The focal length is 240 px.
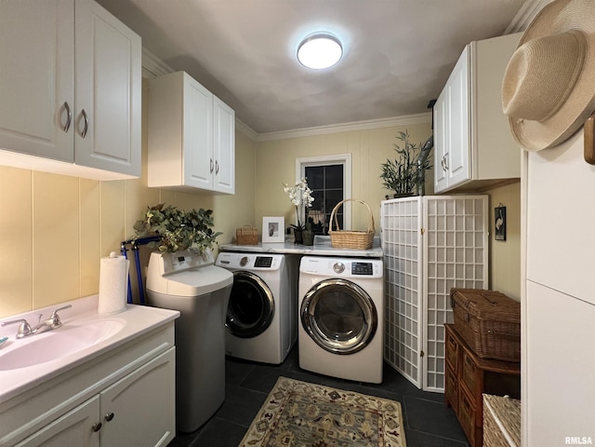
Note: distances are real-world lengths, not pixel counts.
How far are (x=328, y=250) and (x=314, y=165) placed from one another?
1372mm

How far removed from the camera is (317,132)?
2953mm

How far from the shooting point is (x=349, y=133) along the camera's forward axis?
2.85 m

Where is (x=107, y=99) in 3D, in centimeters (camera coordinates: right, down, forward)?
(-95, -62, 117)

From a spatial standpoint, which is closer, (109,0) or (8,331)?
(8,331)

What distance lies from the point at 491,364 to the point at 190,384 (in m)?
1.73

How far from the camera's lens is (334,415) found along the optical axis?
1610mm

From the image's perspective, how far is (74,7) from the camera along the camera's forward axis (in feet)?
3.36

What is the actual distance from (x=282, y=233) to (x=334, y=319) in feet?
3.51

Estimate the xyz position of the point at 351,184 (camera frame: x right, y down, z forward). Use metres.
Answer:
(0.66, -0.47, 2.87)

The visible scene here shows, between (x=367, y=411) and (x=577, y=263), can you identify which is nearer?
(x=577, y=263)

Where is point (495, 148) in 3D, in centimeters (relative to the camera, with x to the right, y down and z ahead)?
(111, -42, 131)

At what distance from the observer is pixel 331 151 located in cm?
292

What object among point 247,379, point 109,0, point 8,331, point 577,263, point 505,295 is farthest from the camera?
point 247,379

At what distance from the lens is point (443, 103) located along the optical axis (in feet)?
5.71

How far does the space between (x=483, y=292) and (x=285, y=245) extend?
5.61 ft

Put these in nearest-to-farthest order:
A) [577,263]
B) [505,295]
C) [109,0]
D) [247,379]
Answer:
[577,263]
[109,0]
[505,295]
[247,379]

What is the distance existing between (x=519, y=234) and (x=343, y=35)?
1.64m

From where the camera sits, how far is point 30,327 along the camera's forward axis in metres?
1.06

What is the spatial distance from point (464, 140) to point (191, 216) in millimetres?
1915

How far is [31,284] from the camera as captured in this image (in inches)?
44.1

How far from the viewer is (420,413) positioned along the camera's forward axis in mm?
1642

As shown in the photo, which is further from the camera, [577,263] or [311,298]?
[311,298]
